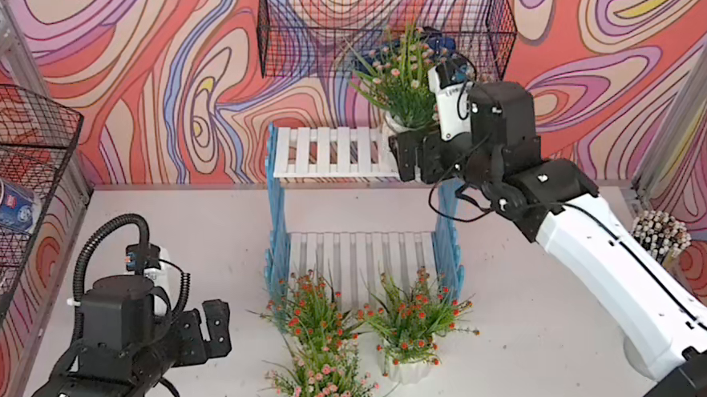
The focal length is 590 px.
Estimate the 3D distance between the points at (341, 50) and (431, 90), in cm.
36.2
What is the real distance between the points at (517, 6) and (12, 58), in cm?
85.7
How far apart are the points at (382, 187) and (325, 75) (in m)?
0.286
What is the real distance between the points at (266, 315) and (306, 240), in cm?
25.2
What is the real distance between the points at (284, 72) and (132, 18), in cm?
26.8
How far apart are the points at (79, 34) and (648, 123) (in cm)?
107.1
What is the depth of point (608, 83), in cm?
109.2
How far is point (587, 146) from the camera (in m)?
1.208
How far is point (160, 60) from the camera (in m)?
1.044
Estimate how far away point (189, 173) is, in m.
1.239
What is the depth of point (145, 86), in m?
1.080
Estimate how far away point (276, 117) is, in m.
1.137
